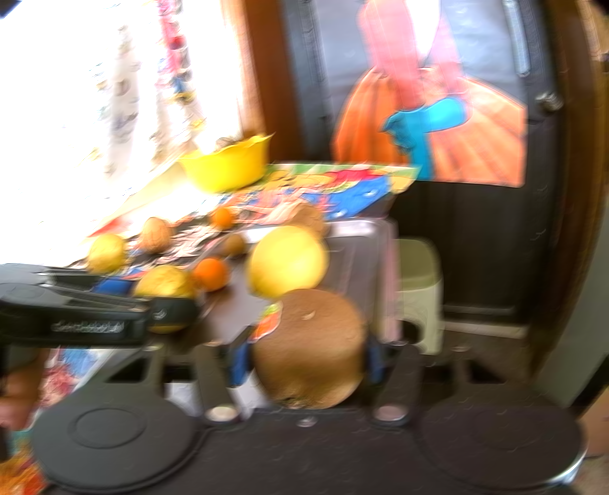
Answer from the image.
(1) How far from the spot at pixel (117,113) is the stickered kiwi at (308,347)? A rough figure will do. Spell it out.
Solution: twenty-four inches
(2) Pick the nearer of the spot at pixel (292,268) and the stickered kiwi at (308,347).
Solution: the stickered kiwi at (308,347)
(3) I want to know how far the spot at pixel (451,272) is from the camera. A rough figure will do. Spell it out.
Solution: thirty-five inches
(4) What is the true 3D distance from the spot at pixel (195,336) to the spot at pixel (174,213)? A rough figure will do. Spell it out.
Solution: sixteen inches
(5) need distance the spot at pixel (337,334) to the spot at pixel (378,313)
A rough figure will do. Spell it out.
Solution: three inches
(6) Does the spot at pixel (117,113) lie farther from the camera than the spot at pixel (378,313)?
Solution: yep
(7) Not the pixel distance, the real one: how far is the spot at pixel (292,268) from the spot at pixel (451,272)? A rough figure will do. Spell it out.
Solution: thirty-four inches
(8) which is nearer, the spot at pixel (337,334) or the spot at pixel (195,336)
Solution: the spot at pixel (337,334)
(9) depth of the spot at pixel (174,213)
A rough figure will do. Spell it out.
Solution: twenty-one inches
